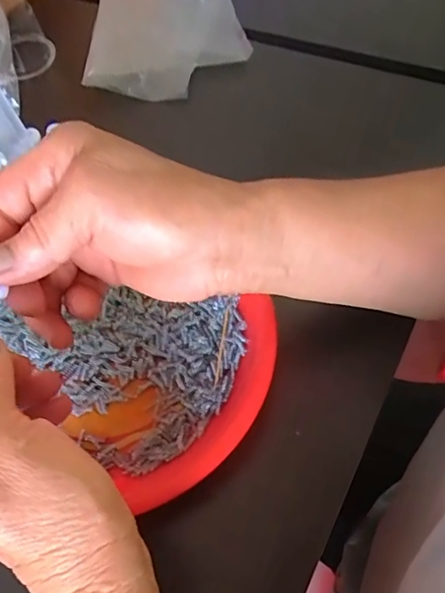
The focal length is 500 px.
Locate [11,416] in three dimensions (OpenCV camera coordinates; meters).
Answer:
(-0.080, 0.046, 0.186)

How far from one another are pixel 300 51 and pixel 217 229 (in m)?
0.361

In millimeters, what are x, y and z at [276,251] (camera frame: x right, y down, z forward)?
(27, -20, 254)

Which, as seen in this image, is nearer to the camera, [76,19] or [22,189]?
[22,189]

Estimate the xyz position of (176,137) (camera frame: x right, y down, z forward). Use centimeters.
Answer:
(-5.2, -17.7, 62.5)

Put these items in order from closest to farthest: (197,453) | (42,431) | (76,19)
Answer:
1. (42,431)
2. (197,453)
3. (76,19)

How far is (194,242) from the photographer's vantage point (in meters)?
0.231

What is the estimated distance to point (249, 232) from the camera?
0.784 ft

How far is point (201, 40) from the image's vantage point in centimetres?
51.8

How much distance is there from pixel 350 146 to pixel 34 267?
17.69 inches

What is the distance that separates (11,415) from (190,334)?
6.08 inches

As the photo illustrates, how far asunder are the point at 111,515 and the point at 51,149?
6.24 inches

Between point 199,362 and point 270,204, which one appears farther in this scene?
point 199,362

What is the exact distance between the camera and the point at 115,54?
51.6cm

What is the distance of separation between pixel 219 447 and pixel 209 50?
382 mm

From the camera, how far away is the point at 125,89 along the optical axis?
1.603 feet

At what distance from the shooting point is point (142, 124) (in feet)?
2.016

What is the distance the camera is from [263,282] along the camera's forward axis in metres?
0.262

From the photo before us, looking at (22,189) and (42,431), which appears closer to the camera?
(42,431)

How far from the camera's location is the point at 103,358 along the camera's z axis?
0.323 meters

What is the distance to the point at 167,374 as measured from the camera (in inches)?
12.45

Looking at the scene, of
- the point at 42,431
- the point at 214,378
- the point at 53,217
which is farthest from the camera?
the point at 214,378

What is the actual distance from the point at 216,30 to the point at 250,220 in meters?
0.356
